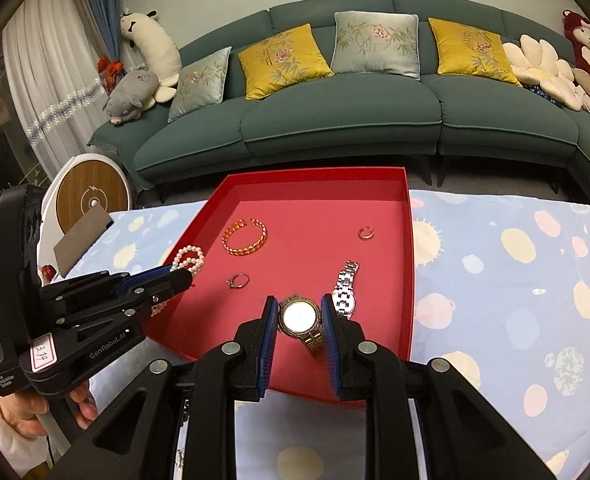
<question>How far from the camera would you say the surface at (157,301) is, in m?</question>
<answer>0.143 m.</answer>
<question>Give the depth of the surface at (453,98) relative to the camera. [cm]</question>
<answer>57.1 cm.</answer>
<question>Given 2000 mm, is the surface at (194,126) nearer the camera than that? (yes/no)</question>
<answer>Yes.</answer>
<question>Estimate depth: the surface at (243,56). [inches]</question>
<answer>39.5 in.</answer>
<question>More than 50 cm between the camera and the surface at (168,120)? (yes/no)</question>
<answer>Yes.</answer>
